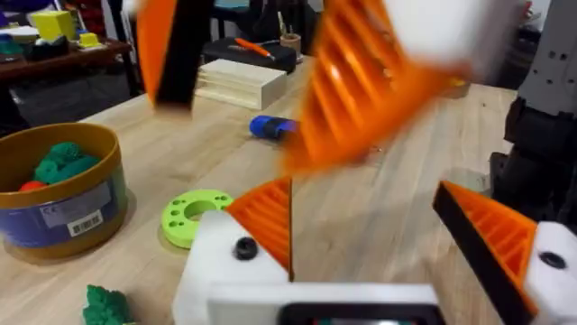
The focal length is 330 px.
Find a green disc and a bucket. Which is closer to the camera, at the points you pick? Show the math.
Green disc: at (183, 211), depth ≈ 38.5 cm
Bucket: at (60, 217), depth ≈ 31.3 cm
Depths: 31.3 < 38.5
Answer: bucket
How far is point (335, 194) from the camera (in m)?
0.455
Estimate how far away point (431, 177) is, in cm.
49.7
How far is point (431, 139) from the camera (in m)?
0.598
